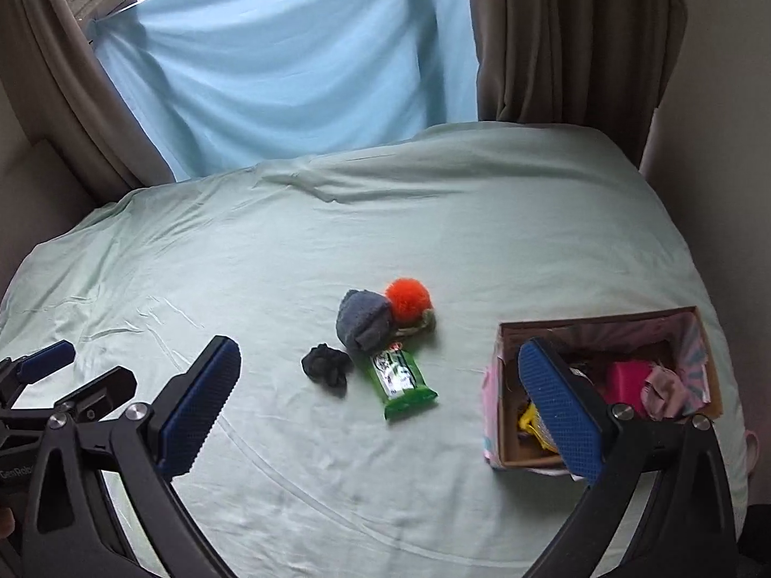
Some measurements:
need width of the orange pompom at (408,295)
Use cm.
approximately 5.8 cm
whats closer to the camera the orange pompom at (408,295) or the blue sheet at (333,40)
the orange pompom
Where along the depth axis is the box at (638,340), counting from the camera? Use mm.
approximately 350 mm
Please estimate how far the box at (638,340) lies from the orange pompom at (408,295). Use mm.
approximately 361 mm
